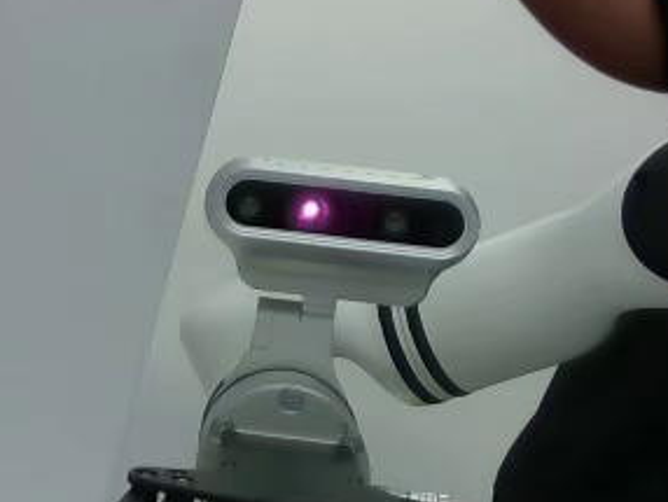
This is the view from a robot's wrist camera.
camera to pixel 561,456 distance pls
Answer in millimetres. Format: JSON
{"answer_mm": 917}
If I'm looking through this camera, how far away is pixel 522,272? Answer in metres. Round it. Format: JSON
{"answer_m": 0.66}
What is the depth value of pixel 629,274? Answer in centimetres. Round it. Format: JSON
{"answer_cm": 62}
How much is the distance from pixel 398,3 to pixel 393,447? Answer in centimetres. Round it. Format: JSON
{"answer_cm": 68}
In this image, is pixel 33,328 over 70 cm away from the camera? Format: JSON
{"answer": true}
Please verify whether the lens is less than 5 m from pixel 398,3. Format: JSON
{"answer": true}
